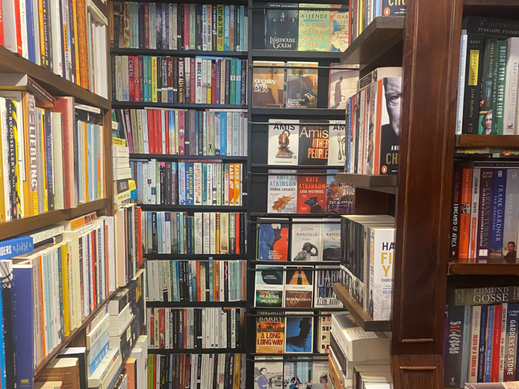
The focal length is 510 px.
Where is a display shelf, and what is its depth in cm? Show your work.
Location: (177, 52)
Opposite edges: (110, 51), (247, 54)
Apparent span = √((247 − 110)² + (54 − 51)²) = 137 px
Physical span ≈ 56.4 cm
Distance from the camera = focal length × physical span / apparent span = 510 × 56.4 / 137 = 210.0 cm
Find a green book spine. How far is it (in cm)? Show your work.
Location: (499, 87)
Opposite edges: (496, 133), (503, 40)
Apparent span = √((503 − 496)² + (133 − 40)²) = 93 px
Physical span ≈ 22.0 cm
Distance from the camera = focal length × physical span / apparent span = 510 × 22.0 / 93 = 120.6 cm
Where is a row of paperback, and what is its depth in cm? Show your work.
Location: (179, 79)
Opposite edges: (112, 77), (245, 81)
Apparent span = √((245 − 112)² + (81 − 77)²) = 133 px
Physical span ≈ 55.2 cm
Distance from the camera = focal length × physical span / apparent span = 510 × 55.2 / 133 = 211.7 cm
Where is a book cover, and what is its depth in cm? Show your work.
Location: (301, 85)
Opposite edges: (301, 107), (302, 62)
Apparent span = √((302 − 301)² + (107 − 62)²) = 45 px
Physical span ≈ 18.3 cm
Distance from the camera = focal length × physical span / apparent span = 510 × 18.3 / 45 = 207.4 cm
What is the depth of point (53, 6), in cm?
124.4
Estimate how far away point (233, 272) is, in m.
2.18
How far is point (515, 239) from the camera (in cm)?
123.6
